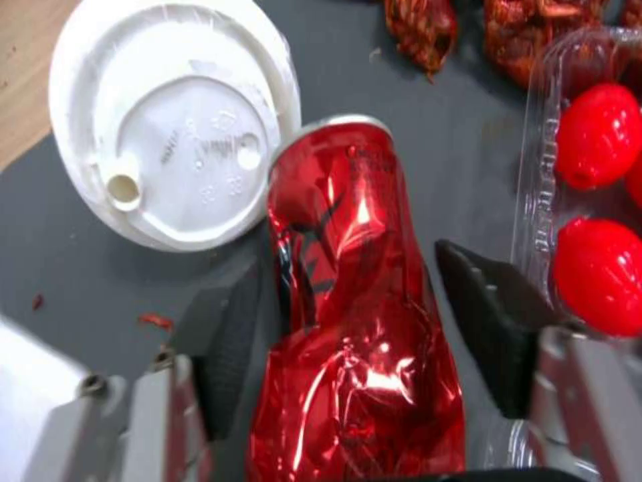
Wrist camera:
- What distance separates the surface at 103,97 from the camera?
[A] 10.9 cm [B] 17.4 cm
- A
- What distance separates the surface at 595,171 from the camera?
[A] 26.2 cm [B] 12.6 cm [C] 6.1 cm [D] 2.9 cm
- B
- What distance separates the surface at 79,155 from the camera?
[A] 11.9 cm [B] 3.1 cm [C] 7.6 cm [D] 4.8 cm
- A
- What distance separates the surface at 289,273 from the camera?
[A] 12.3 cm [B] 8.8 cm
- A
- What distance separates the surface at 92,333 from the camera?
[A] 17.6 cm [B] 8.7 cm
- A
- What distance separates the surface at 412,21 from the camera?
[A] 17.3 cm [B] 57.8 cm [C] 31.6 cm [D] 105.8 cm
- A
